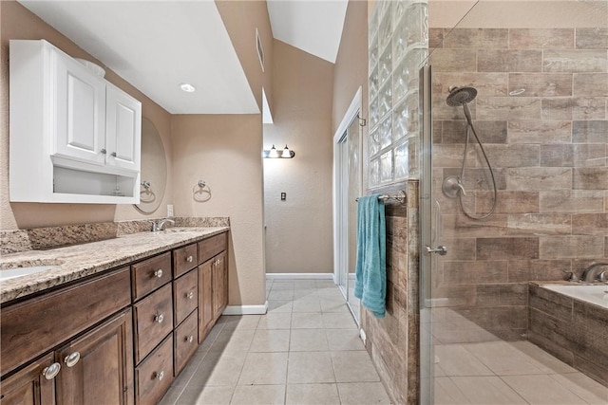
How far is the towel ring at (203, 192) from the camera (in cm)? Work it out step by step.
Endpoints: (202, 180), (202, 202)
True span ~ 23.6 cm
Span in the image = 202 - 180 = 22 px
Focal length ~ 260 px
Depth = focal length * true span / span in the image = 260 * 23.6 / 22 = 278.9 cm
